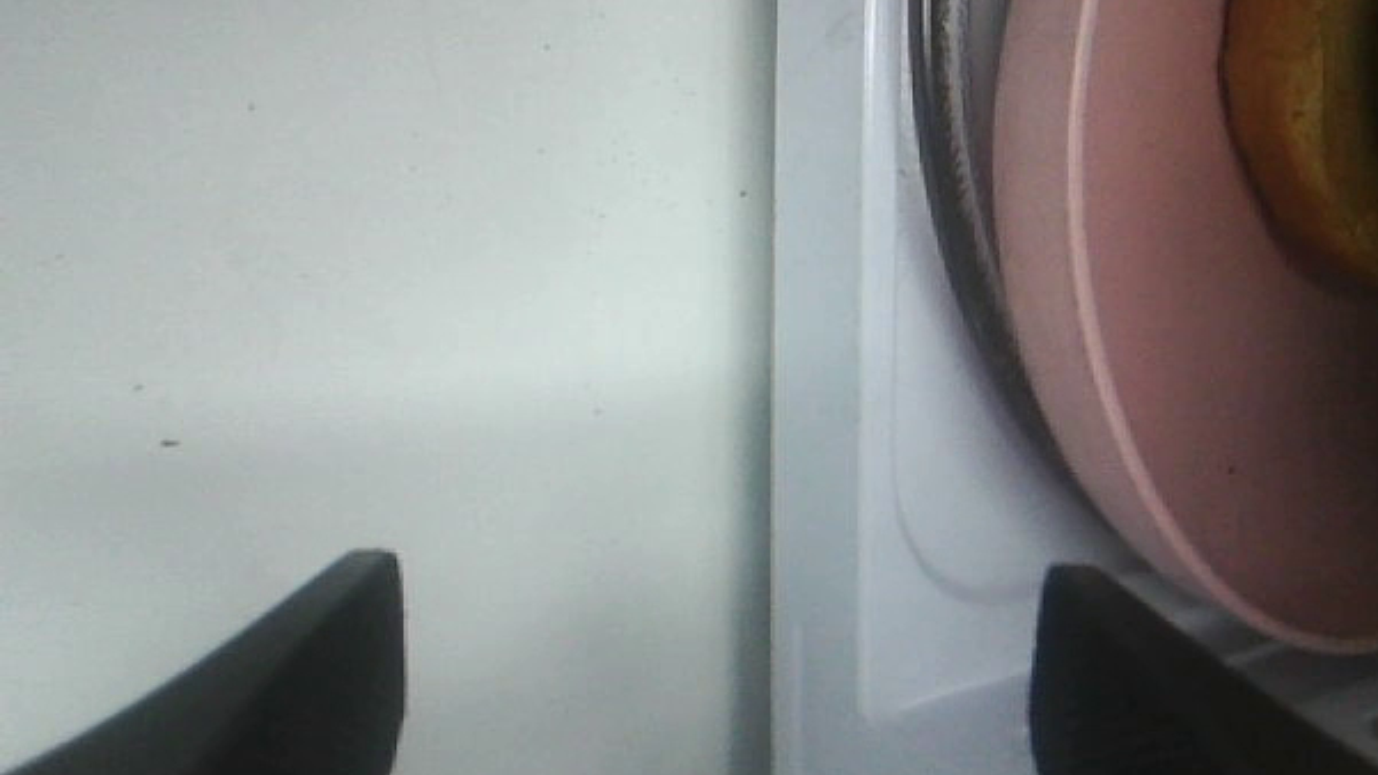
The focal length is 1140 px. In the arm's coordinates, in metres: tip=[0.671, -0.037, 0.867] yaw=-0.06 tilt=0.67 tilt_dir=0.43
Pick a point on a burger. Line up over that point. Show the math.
Burger: at (1330, 88)
Where the gripper would land: (420, 497)
Error right in the picture ~ 0.143 m
Error up in the picture ~ 0.072 m
Picture right, in the arm's axes = (cos(yaw), sin(yaw)) = (cos(-0.06), sin(-0.06)) = (0.998, -0.060)
Picture up, in the arm's axes = (-sin(yaw), cos(yaw)) = (0.060, 0.998)
Move = error right * picture right + error up * picture up = 0.143 * (0.998, -0.060) + 0.072 * (0.060, 0.998) = (0.147, 0.063) m
New position = tip + move = (0.671, -0.037) + (0.147, 0.063) = (0.818, 0.026) m
Distance to move = sqrt(0.147**2 + 0.063**2) = 0.160 m
Lined up before the move (within 0.02 m)? 0.160 >= 0.02, so no
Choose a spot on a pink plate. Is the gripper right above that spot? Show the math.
Pink plate: at (1170, 361)
Where the gripper would land: (420, 497)
Error right in the picture ~ 0.132 m
Error up in the picture ~ 0.021 m
Picture right, in the arm's axes = (cos(yaw), sin(yaw)) = (cos(-0.06), sin(-0.06)) = (0.998, -0.060)
Picture up, in the arm's axes = (-sin(yaw), cos(yaw)) = (0.060, 0.998)
Move = error right * picture right + error up * picture up = 0.132 * (0.998, -0.060) + 0.021 * (0.060, 0.998) = (0.133, 0.013) m
New position = tip + move = (0.671, -0.037) + (0.133, 0.013) = (0.804, -0.024) m
Distance to move = sqrt(0.133**2 + 0.013**2) = 0.134 m
Lined up (within 0.02 m)? 0.134 >= 0.02, so no
